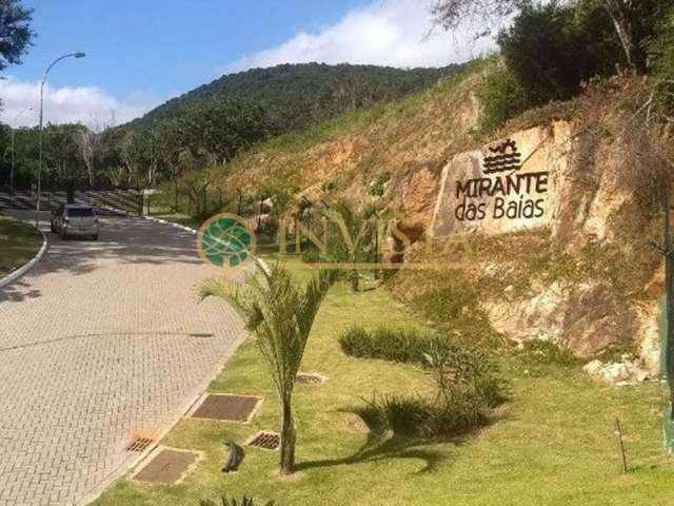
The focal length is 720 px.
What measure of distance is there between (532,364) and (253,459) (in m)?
5.55

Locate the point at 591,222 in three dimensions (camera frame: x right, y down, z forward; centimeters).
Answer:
(484, -57, 1361)

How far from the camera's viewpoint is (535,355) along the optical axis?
12562 mm

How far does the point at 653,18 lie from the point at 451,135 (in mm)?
14906

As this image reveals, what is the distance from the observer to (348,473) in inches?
333

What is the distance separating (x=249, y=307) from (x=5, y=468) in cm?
361

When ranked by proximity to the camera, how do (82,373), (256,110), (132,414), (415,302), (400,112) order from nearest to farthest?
1. (132,414)
2. (82,373)
3. (415,302)
4. (400,112)
5. (256,110)

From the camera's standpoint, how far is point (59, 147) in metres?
78.8

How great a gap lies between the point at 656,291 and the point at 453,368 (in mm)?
3584

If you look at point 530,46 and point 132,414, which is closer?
point 132,414

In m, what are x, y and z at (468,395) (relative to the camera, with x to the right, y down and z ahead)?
(1.86, 2.02, 10.12)

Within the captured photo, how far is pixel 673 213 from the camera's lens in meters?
12.4

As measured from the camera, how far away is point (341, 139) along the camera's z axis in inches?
1570

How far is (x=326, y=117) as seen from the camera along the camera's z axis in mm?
63031

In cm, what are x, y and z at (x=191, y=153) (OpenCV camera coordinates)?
(-1443, -984, 7075)

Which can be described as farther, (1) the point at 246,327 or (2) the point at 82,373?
(2) the point at 82,373

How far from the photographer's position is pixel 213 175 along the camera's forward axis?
49094mm

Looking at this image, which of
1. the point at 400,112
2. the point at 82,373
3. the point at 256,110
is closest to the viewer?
the point at 82,373

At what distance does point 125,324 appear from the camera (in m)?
16.3

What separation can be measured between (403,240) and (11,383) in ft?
35.3

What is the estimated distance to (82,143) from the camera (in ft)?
252

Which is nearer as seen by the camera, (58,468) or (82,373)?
(58,468)

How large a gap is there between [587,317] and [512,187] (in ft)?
15.4
